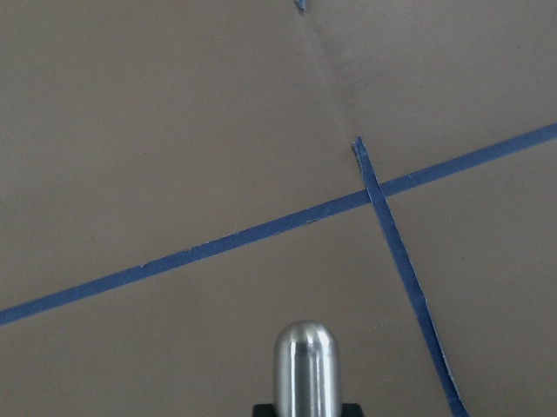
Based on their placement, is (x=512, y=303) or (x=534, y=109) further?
(x=534, y=109)

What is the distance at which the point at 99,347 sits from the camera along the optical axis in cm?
27.4

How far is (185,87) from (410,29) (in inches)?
6.78

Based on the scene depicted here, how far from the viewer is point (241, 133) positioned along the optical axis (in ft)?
0.964

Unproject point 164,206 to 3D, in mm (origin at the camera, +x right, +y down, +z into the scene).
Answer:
(-82, -3, 289)

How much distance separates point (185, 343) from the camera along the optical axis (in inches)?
10.68

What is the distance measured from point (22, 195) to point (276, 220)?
0.189m

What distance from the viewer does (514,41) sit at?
0.292 m

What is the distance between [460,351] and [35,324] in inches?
11.27

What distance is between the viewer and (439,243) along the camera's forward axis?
0.888ft

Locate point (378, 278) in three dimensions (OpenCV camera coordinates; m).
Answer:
(0.066, 0.045, 0.270)

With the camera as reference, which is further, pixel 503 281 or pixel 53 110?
pixel 53 110

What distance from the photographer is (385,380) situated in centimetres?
25.8

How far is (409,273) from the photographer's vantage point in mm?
269

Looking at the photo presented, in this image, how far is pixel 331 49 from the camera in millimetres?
300

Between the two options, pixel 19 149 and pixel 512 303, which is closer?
pixel 512 303

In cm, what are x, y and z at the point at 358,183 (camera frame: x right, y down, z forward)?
(5.5, -1.9, 28.2)

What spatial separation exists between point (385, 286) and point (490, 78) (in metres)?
0.166

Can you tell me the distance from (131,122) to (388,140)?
0.188m

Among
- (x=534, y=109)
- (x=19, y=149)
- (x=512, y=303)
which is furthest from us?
(x=19, y=149)

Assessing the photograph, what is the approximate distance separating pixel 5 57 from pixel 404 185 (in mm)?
322

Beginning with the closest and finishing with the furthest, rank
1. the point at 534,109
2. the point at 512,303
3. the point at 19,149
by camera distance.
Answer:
the point at 512,303
the point at 534,109
the point at 19,149

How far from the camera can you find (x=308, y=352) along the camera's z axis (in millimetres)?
165
